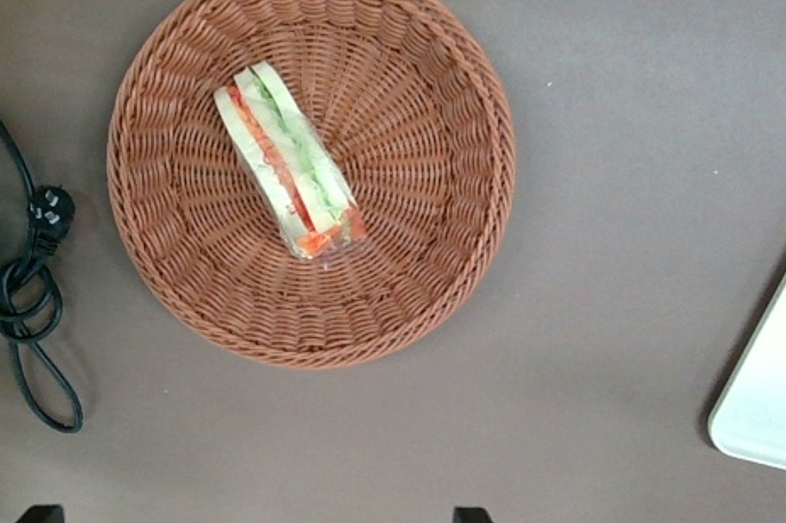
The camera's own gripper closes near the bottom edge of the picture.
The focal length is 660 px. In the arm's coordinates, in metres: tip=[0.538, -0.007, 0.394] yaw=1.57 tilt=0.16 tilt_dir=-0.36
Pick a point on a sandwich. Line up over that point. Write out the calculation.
Sandwich: at (290, 161)
Spot straight below the gripper: (314, 257)
Gap right in the image ≈ -0.016 m
Gap up in the image ≈ 0.058 m
Image right, in the arm's axes = (cos(yaw), sin(yaw)) = (cos(1.57), sin(1.57)) = (0.001, 1.000)
Image up, in the arm's axes = (-sin(yaw), cos(yaw)) = (-1.000, 0.001)
Move = gap right × image right + gap up × image up = -0.016 × (0.001, 1.000) + 0.058 × (-1.000, 0.001) = (-0.058, -0.016) m
Goal = tip + move = (0.538, -0.007) + (-0.058, -0.016) = (0.480, -0.023) m
Distance to move = √((-0.058)² + (-0.016)²) = 0.060 m
Lined up before moving (within 0.02 m)? 0.060 ≥ 0.02, so no
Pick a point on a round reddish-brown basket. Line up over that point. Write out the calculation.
Round reddish-brown basket: at (427, 263)
Spot straight below the gripper: (314, 257)
Gap right in the image ≈ 0.084 m
Gap up in the image ≈ -0.029 m
Image right, in the arm's axes = (cos(yaw), sin(yaw)) = (cos(1.57), sin(1.57)) = (0.001, 1.000)
Image up, in the arm's axes = (-sin(yaw), cos(yaw)) = (-1.000, 0.001)
Move = gap right × image right + gap up × image up = 0.084 × (0.001, 1.000) + (-0.029) × (-1.000, 0.001) = (0.029, 0.084) m
Goal = tip + move = (0.538, -0.007) + (0.029, 0.084) = (0.567, 0.077) m
Distance to move = √(0.029² + 0.084²) = 0.089 m
Lined up before moving (within 0.02 m)? 0.089 ≥ 0.02, so no
